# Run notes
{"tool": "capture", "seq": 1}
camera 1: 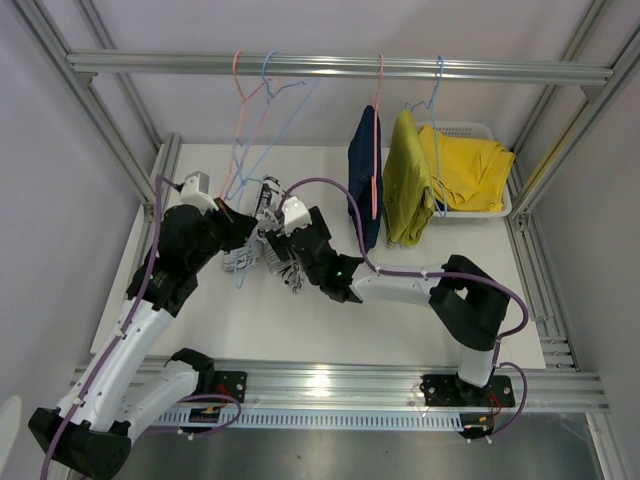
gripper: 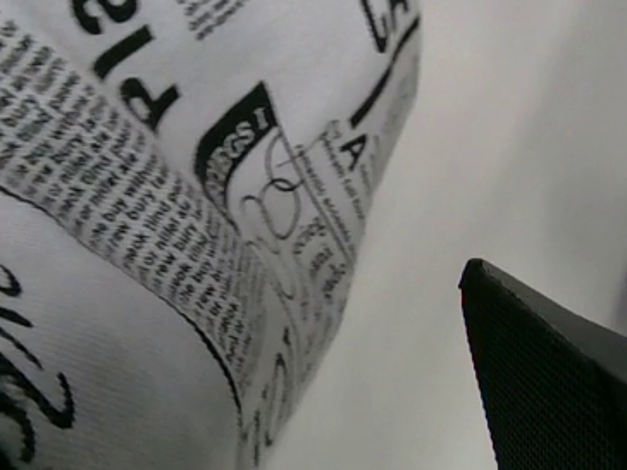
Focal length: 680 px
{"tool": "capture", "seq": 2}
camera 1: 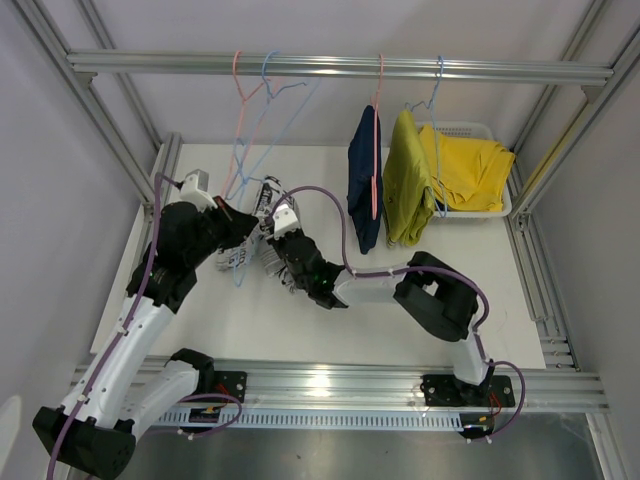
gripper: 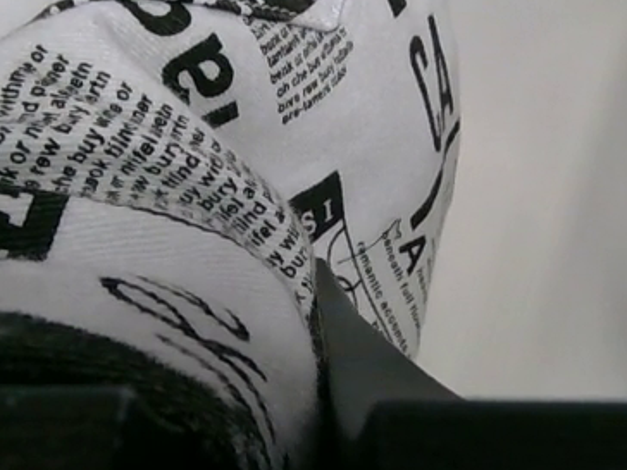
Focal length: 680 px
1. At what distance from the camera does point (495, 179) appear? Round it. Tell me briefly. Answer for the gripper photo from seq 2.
Looks like 37 centimetres.
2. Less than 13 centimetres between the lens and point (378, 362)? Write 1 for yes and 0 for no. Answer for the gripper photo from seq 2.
1
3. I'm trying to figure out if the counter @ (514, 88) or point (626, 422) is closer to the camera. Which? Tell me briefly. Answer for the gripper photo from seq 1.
Point (626, 422) sits closer.
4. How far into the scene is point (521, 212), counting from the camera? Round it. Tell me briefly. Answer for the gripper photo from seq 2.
It's about 36 centimetres away.
